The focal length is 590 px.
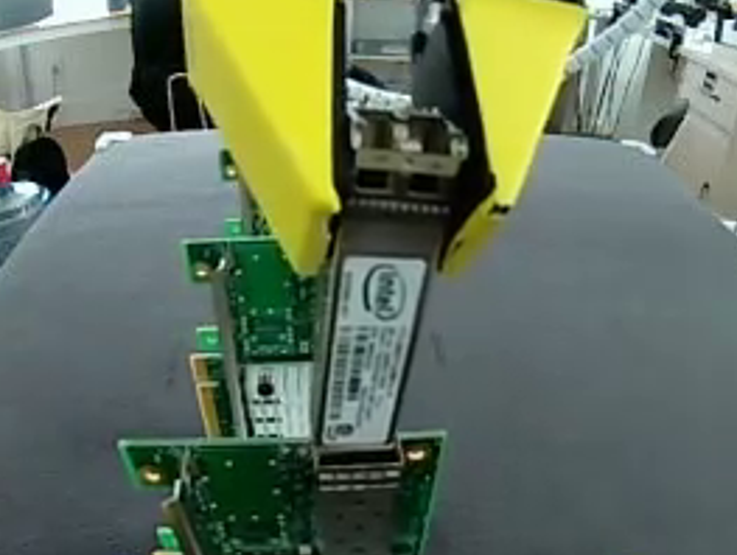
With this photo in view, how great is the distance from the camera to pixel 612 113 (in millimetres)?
2380

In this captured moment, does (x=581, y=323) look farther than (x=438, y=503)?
Yes

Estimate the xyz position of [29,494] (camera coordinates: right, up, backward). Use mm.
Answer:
(-178, -106, -254)

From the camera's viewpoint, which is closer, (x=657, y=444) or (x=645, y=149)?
(x=657, y=444)

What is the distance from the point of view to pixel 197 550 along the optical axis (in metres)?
0.112

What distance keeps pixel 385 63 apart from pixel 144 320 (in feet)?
8.168

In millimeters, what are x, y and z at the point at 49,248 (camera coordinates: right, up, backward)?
(-278, 33, -462)

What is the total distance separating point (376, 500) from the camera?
0.101m

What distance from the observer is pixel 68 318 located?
38.1cm

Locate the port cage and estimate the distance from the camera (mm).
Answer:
[360, 511], 101 mm

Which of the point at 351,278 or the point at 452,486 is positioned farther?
the point at 452,486

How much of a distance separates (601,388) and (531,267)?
134 mm

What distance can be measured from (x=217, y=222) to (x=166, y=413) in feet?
0.733

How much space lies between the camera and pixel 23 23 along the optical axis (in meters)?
2.174

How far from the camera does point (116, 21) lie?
2079mm

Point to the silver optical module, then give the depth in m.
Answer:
(371,329), 0.090 m

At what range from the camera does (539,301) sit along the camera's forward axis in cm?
41.1

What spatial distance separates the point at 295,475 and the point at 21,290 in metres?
0.396

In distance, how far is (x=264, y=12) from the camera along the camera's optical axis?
0.097 m
